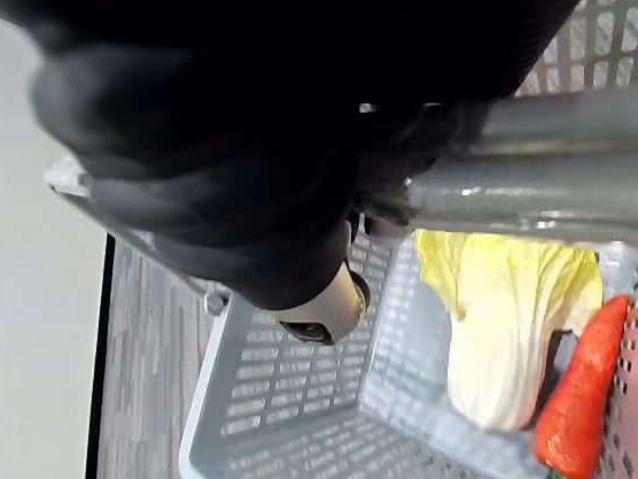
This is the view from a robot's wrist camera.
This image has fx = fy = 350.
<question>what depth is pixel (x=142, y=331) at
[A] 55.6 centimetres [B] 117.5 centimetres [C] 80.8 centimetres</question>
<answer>[B]</answer>
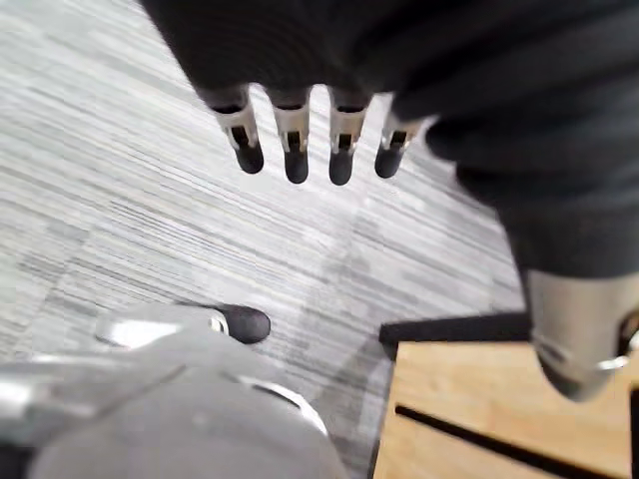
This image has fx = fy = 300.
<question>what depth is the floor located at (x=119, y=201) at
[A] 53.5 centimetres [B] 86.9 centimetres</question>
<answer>[A]</answer>
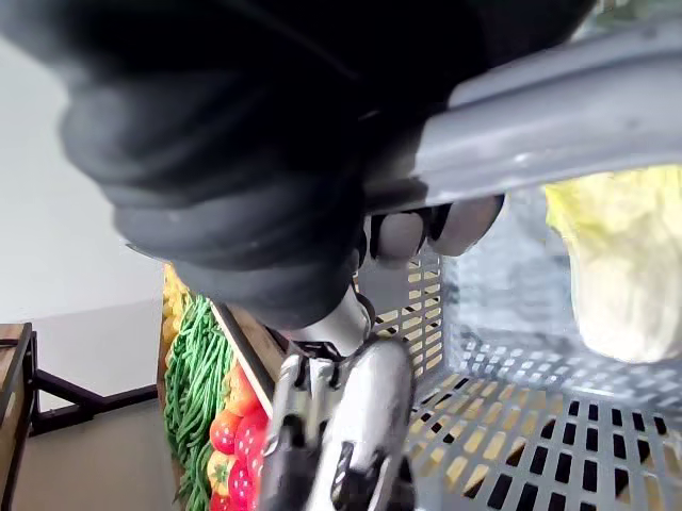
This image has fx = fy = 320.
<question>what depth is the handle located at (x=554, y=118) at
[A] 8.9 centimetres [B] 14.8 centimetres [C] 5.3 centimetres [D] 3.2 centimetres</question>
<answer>[C]</answer>
